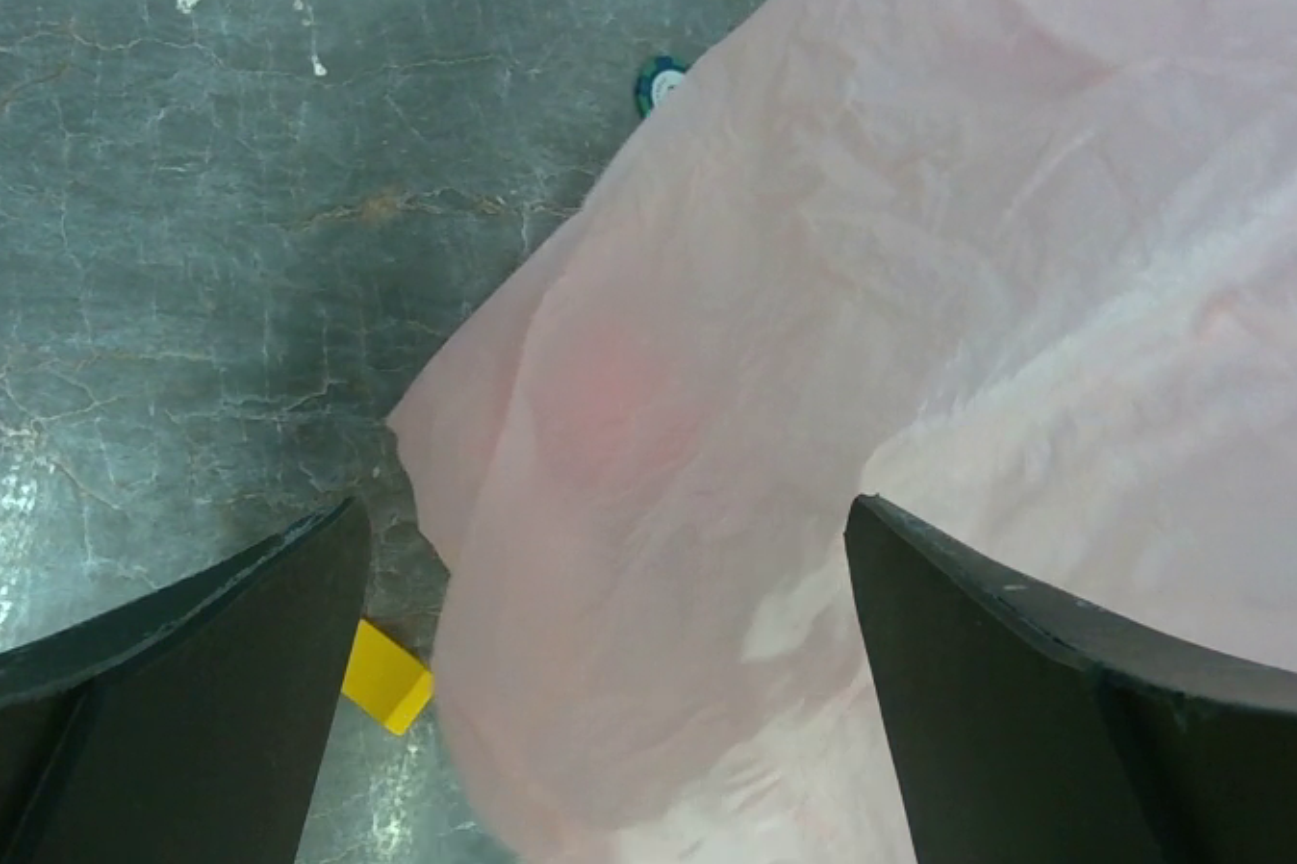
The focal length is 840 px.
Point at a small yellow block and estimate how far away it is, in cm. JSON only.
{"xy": [385, 676], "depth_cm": 30.5}
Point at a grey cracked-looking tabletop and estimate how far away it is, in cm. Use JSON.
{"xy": [77, 237], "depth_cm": 27.9}
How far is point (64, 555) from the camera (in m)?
0.275
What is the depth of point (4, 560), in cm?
26.8
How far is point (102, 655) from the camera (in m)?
0.080
